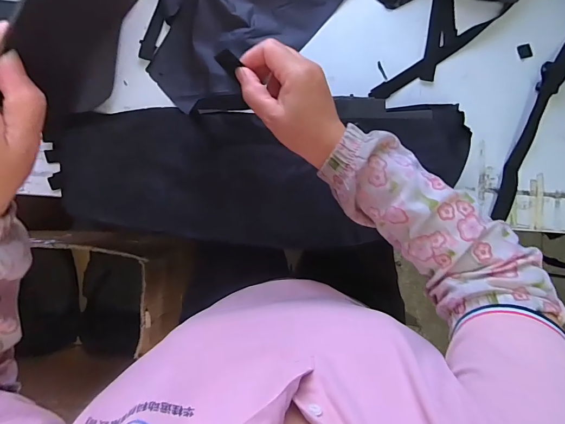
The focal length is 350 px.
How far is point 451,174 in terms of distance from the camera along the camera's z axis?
458 millimetres

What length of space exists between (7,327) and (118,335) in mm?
1021

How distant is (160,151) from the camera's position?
1.777 feet

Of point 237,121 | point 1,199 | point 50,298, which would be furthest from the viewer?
point 50,298

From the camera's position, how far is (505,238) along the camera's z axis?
1.076ft

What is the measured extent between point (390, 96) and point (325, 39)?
0.132 m

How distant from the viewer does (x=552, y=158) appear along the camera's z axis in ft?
1.688

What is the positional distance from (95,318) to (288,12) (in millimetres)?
1152

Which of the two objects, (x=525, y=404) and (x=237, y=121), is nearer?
(x=525, y=404)

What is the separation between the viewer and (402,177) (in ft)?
1.084

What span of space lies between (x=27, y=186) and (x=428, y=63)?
2.083ft

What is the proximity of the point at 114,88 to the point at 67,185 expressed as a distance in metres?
0.167

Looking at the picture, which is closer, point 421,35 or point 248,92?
point 248,92

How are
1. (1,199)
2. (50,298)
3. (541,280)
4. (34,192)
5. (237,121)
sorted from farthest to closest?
(50,298), (34,192), (237,121), (541,280), (1,199)

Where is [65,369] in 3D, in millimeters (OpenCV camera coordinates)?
(-717, 520, 1154)

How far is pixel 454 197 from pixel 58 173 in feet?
1.805

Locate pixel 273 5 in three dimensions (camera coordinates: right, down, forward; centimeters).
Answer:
(-1.3, -31.0, 52.3)

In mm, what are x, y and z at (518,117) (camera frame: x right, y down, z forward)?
(349, -139, 516)

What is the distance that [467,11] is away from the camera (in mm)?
523

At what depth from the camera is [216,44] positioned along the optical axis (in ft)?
1.714

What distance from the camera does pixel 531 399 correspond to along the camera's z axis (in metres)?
0.246

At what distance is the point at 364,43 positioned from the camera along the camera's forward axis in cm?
52.8
